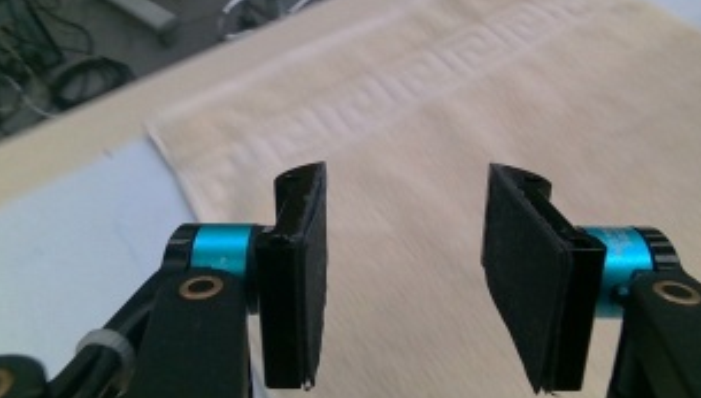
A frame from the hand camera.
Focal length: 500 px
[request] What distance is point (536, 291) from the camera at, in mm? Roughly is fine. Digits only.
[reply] 82
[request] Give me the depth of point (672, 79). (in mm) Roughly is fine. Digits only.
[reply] 301
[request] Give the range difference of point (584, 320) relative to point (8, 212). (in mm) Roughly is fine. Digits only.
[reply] -207
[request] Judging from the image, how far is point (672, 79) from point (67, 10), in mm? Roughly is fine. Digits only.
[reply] 1812
